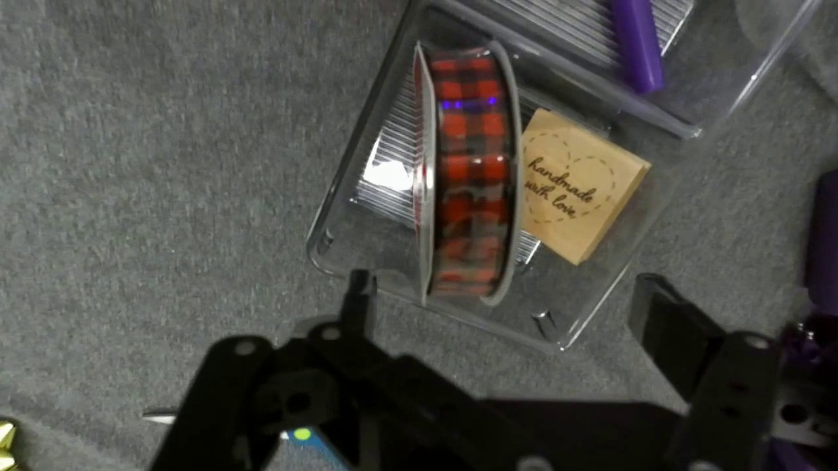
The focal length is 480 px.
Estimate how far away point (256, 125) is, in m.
0.230
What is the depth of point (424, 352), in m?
0.291
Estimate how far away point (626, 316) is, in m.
0.283
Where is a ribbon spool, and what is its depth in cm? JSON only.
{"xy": [469, 175], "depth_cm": 13.1}
